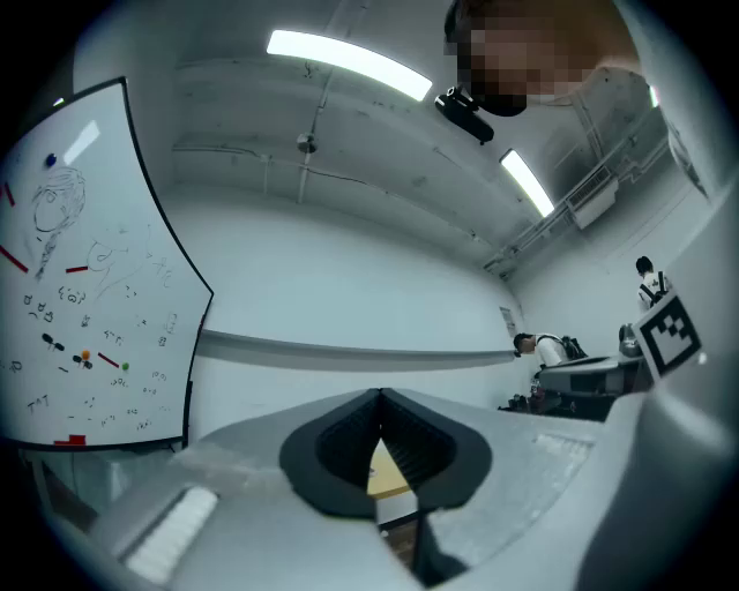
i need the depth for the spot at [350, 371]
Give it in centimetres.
Roughly 126.7 centimetres

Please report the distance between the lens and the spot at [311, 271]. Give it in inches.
Roughly 53.9 inches

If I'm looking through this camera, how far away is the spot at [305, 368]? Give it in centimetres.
Roughly 113.9 centimetres

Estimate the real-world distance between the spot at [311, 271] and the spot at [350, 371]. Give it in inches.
Roughly 33.5 inches

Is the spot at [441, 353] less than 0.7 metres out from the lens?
No

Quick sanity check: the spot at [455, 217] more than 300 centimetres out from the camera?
No

